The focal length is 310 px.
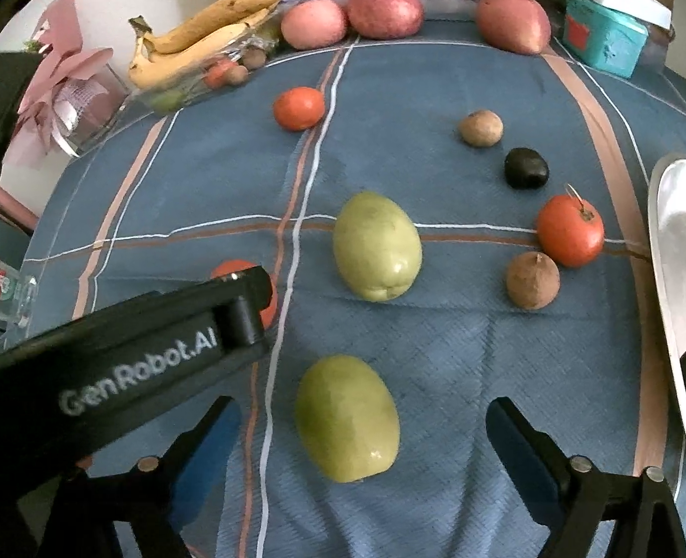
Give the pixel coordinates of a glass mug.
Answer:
[6, 290]

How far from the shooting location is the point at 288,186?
0.182 metres

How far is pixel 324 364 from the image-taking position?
11.2 cm

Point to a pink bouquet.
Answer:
(63, 100)

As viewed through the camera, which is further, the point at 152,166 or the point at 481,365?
the point at 152,166

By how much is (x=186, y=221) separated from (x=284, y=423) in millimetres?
154

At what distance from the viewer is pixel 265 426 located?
0.130m

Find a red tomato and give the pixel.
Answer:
(570,230)

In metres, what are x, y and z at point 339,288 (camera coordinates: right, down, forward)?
(-0.002, 0.004, 0.148)

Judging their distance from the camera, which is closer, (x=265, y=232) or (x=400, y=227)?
(x=400, y=227)

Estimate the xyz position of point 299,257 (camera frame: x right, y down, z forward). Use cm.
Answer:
(-2.3, -1.1, 16.0)

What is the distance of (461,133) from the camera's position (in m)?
0.163

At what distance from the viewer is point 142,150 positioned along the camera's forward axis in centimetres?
27.7

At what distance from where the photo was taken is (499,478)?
0.097 m

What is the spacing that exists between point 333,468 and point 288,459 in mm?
39

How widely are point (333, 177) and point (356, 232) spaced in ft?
0.225

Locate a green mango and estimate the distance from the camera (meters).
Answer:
(346,418), 0.096 meters

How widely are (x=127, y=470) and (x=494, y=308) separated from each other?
0.805ft

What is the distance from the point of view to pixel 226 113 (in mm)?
245

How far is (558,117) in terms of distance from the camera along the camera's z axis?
15.4 cm

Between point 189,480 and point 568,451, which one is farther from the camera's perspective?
point 568,451
